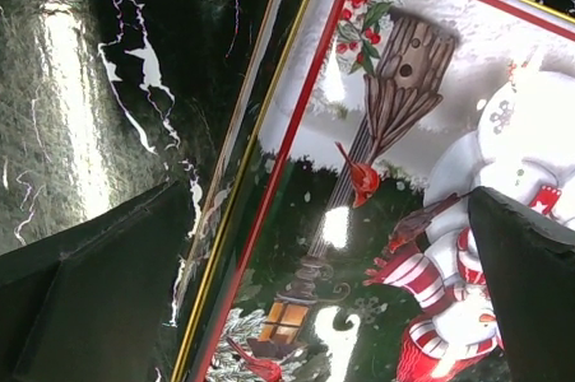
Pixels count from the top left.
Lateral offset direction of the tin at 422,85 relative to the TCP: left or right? My answer: right.
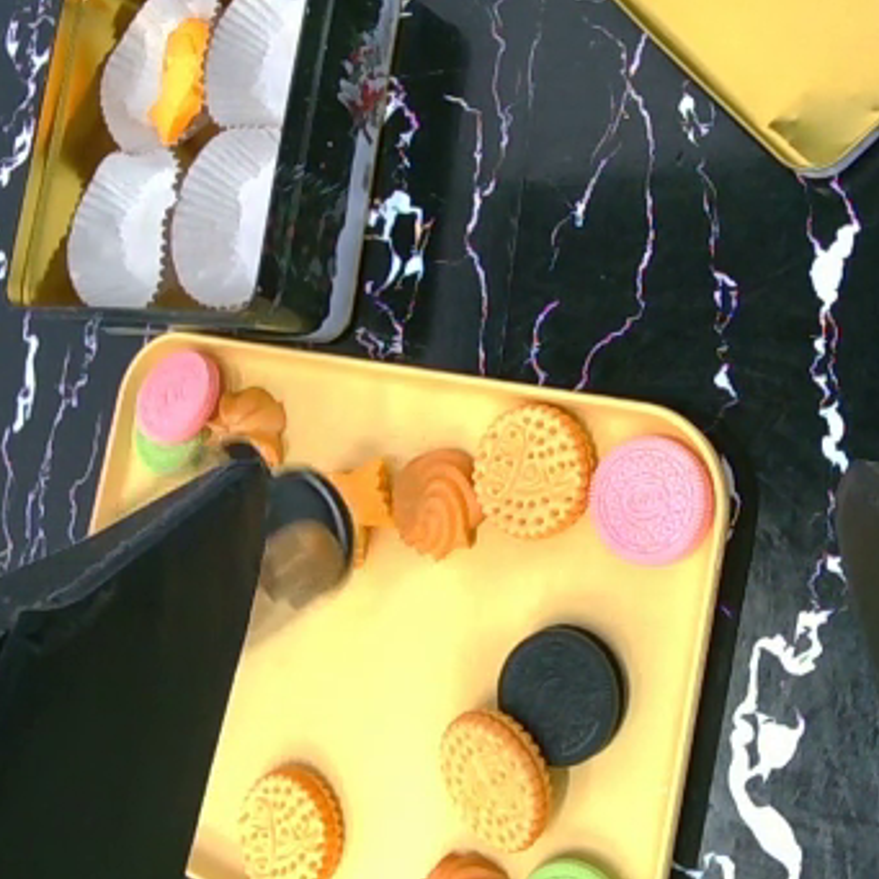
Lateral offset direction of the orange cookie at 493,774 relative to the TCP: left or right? My answer: left.
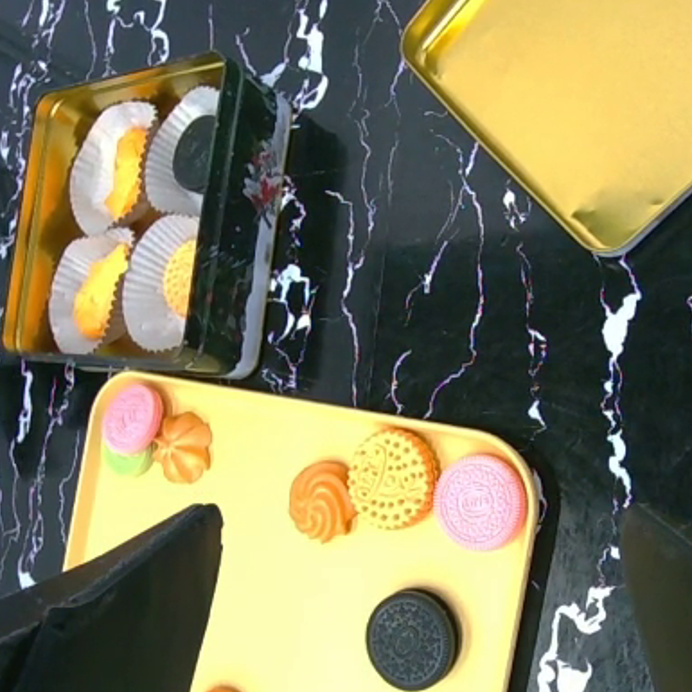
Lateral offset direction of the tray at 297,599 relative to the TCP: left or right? My answer: left.
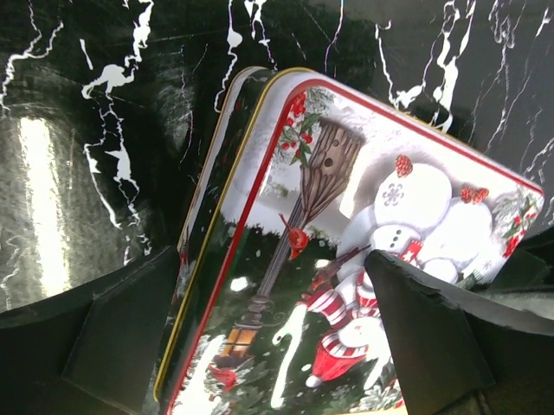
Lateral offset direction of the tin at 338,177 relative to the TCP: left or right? My answer: right.
